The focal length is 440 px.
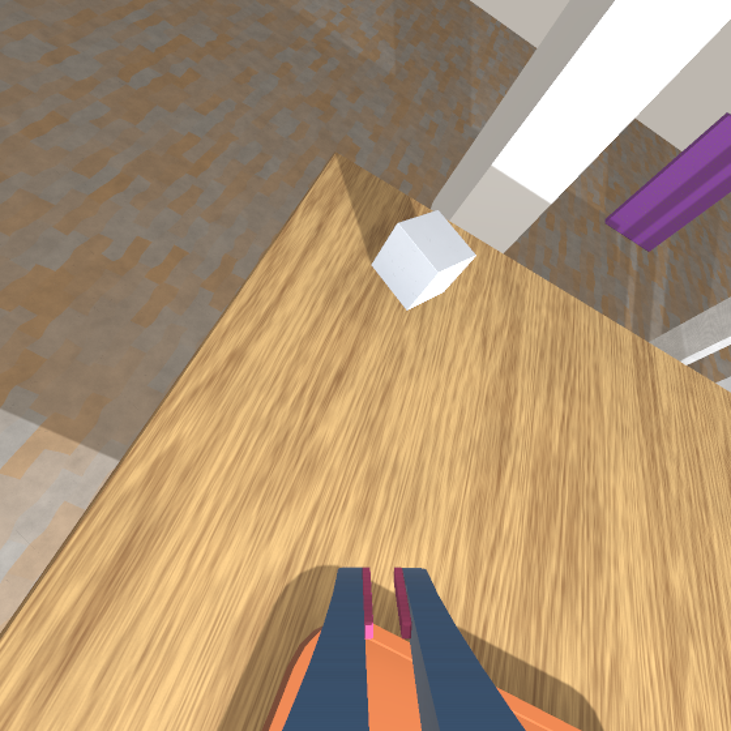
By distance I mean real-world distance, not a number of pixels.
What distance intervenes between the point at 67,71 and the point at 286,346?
5.960 feet

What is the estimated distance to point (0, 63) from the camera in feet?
4.590

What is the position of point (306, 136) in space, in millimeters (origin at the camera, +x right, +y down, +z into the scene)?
(-249, -961, 1844)

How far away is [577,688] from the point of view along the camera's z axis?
0.899 feet

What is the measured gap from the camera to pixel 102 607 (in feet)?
0.663

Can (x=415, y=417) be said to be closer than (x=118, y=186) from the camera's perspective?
Yes

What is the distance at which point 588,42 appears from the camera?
0.967 meters

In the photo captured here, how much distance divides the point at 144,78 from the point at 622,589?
2.047 meters

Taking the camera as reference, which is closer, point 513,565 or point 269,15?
point 513,565

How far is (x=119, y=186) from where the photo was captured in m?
1.361

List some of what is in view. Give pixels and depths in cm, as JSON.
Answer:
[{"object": "block", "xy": [422, 259], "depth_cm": 33.3}]

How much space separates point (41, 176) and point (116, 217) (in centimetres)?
22.7

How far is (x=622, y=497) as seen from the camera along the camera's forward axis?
1.201ft

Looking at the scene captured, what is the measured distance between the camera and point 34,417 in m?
0.986

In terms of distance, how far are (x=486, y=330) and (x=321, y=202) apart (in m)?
0.185

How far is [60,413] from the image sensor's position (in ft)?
3.313

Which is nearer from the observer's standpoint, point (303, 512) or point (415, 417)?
point (303, 512)

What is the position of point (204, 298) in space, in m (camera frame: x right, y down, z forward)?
(-0.475, -0.198, 1.296)
